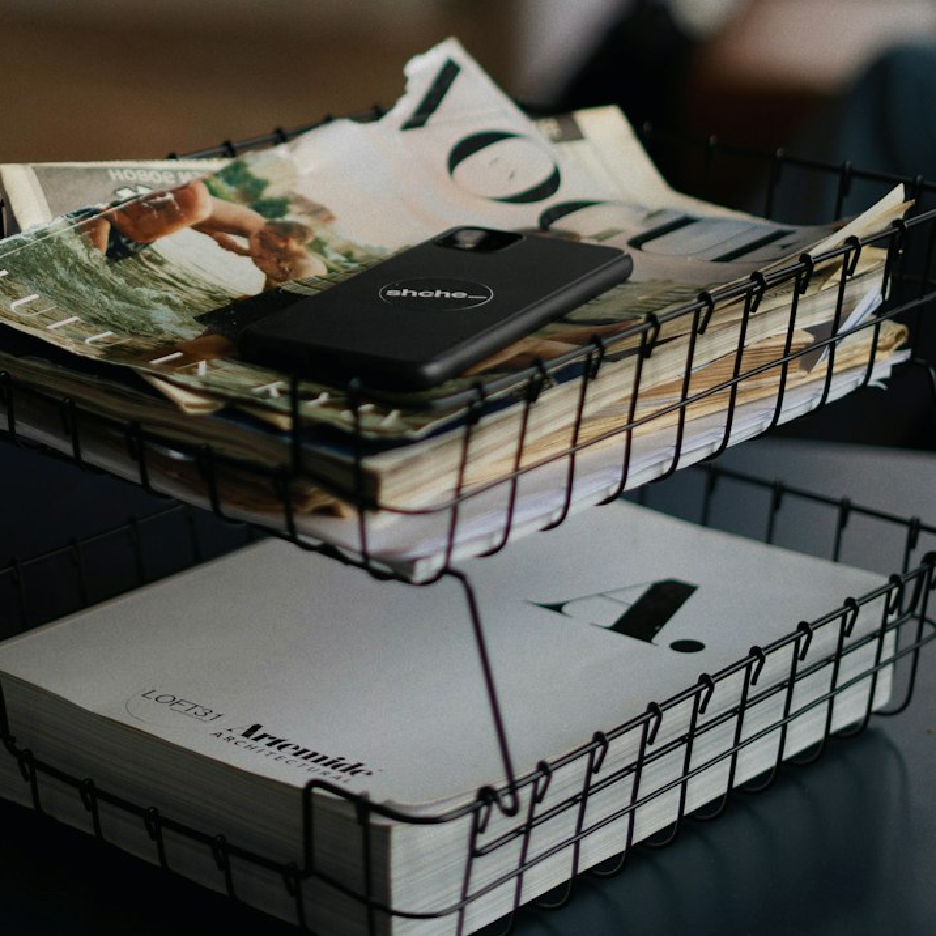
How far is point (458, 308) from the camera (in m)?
1.36
